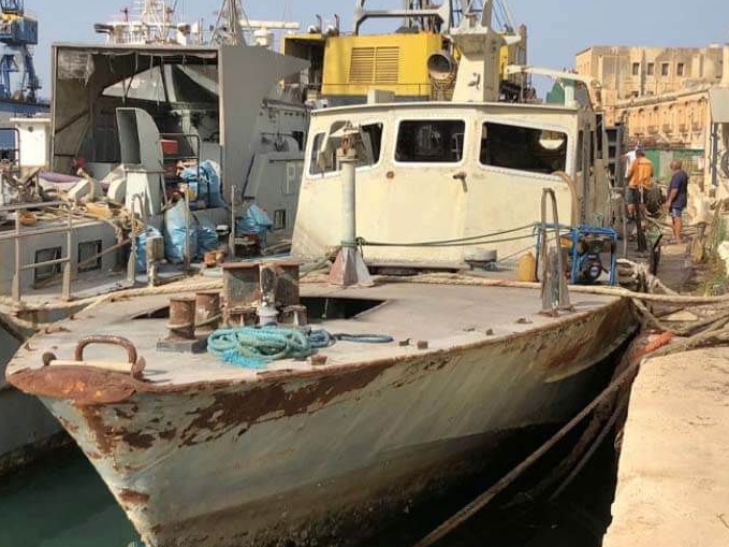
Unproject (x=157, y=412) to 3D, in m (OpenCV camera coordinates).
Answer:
(-0.90, 0.60, 4.72)

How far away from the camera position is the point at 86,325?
20.5ft

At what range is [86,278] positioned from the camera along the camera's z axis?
9121 mm

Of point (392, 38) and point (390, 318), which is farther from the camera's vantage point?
point (392, 38)

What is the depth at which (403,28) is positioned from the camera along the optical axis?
51.8ft

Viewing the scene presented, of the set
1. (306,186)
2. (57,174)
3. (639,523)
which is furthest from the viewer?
(57,174)

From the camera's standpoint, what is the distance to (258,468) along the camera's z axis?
17.3 ft

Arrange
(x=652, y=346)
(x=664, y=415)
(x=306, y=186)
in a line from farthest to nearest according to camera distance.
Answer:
(x=306, y=186) → (x=652, y=346) → (x=664, y=415)

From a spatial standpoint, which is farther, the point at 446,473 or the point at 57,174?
the point at 57,174

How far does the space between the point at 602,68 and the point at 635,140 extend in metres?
9.70

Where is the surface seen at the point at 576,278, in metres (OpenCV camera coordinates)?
(1.51, 0.04, 7.63)

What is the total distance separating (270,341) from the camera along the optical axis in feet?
16.7

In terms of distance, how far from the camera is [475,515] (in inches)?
279

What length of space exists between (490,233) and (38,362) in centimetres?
387

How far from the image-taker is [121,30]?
2151 centimetres

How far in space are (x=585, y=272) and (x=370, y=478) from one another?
2613 mm

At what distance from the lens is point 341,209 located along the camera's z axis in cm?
795

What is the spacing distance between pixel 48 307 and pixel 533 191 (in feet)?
12.1

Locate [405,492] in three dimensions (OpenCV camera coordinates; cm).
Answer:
(24, 130, 635)

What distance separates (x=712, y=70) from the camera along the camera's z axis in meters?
37.6

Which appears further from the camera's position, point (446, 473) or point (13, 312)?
point (13, 312)

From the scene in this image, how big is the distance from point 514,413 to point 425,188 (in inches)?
83.3

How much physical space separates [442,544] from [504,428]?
2.71ft
